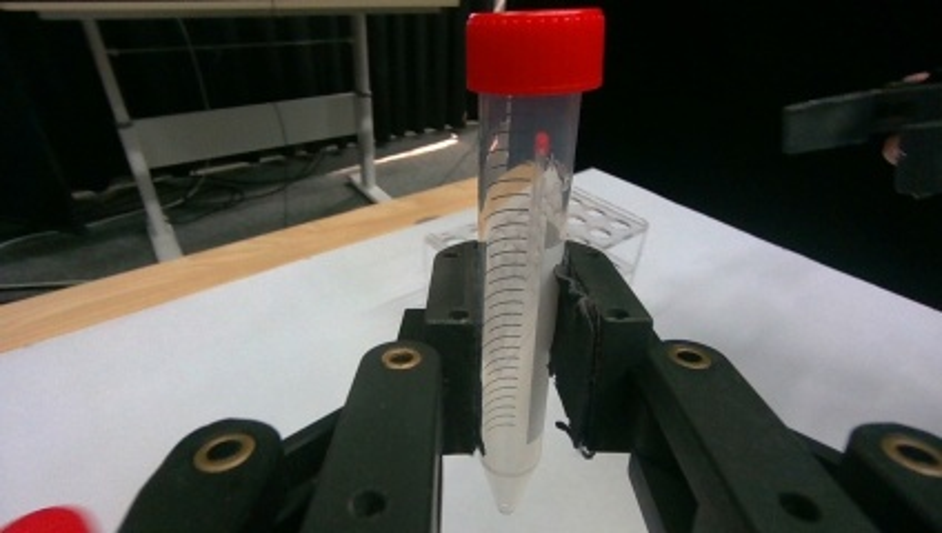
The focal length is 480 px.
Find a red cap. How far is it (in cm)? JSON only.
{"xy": [534, 49], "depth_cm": 6.2}
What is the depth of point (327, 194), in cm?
192.9
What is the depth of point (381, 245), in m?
0.460
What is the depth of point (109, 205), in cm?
176.7
